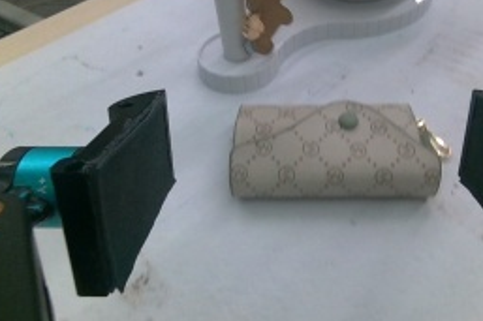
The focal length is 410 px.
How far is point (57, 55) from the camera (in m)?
0.330
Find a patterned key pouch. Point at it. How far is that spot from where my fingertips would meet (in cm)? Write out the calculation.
Where the fingertips would meet: at (315, 137), depth: about 11.4 cm
Patterned key pouch: at (333, 154), depth: about 21.3 cm
Ahead = object depth - fingertip depth = 21.3 - 11.4 = 9.9 cm
Right of the fingertips: about 1.8 cm
Down from the fingertips: about 1.5 cm
Distance = sqrt(ahead^2 + right^2 + down^2) = sqrt(9.9^2 + 1.8^2 + 1.5^2) = 10.2 cm
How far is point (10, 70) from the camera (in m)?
0.317
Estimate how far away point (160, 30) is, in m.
0.350
